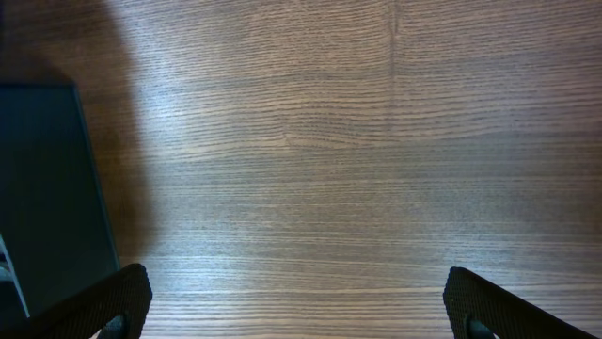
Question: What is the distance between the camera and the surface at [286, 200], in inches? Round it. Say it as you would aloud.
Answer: Nine inches.

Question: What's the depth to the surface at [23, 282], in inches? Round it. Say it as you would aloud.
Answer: Eight inches.

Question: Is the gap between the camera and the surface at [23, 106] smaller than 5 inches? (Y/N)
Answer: N.

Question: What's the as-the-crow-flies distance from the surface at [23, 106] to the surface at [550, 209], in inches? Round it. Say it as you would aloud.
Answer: Fourteen inches.

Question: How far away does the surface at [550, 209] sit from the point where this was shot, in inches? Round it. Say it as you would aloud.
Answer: Eight inches.

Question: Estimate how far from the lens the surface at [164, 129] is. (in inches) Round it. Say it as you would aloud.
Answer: Nine inches.

